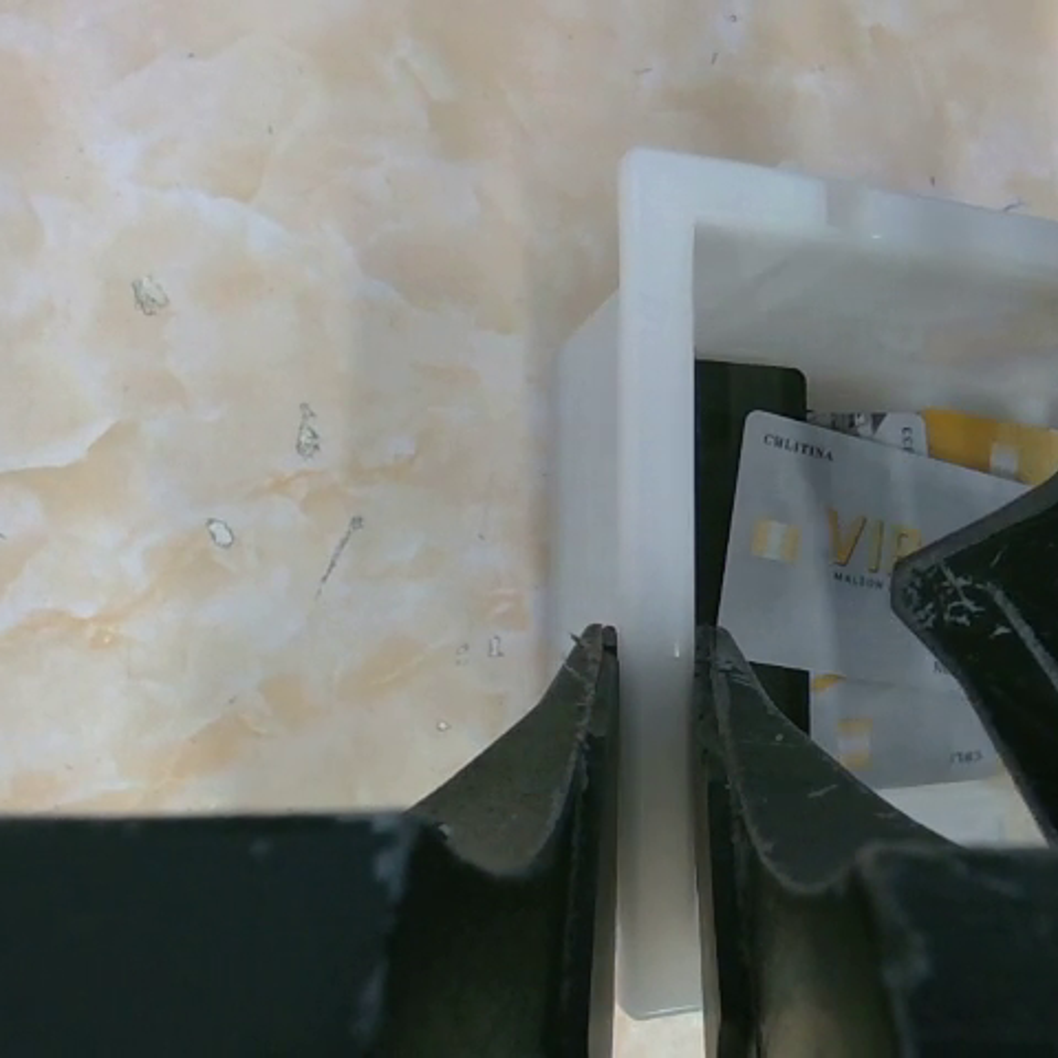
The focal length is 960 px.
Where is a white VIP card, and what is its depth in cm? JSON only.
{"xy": [847, 501], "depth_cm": 21.4}
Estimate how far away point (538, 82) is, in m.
0.212
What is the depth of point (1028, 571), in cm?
15.8
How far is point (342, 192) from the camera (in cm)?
19.5
